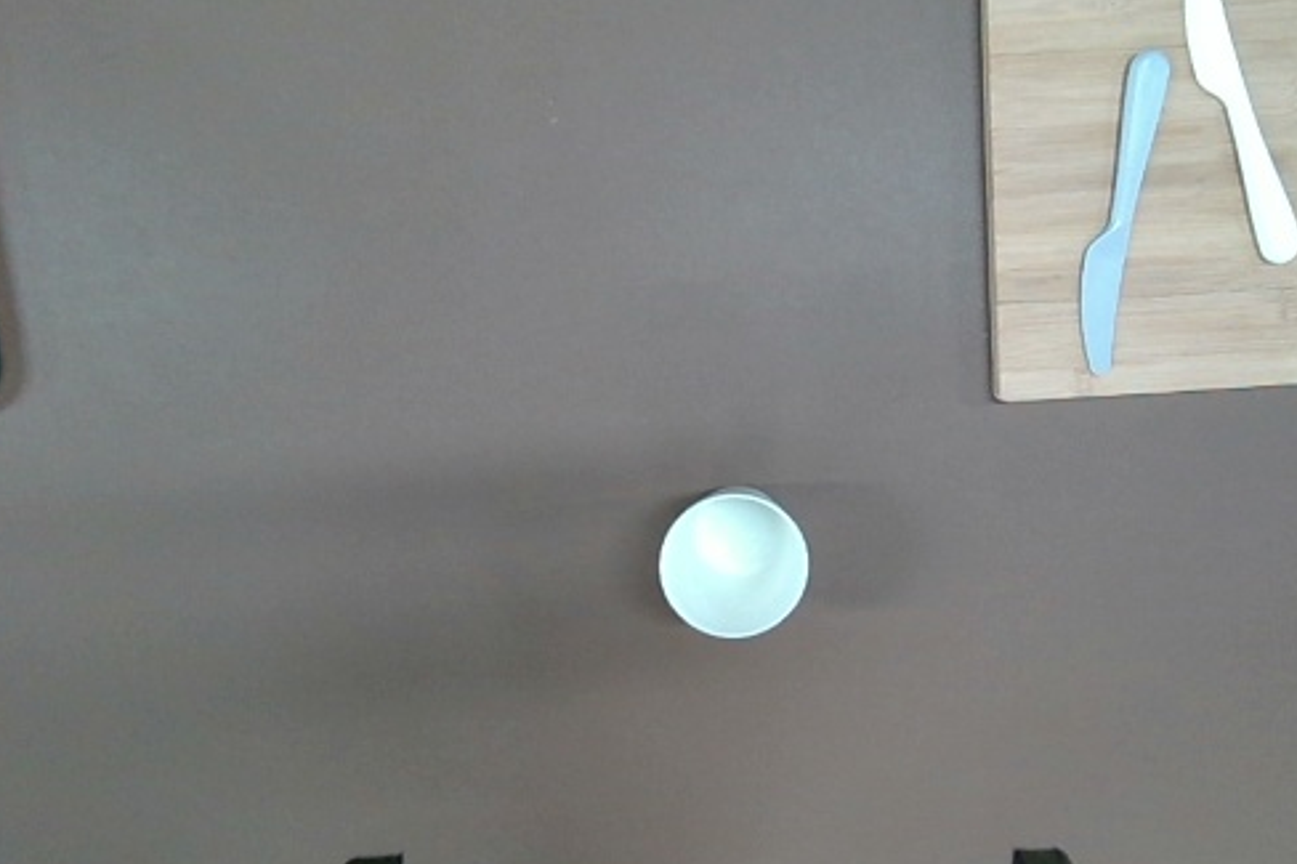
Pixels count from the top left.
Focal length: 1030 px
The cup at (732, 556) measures 3 inches across.
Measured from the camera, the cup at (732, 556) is 23 inches away.
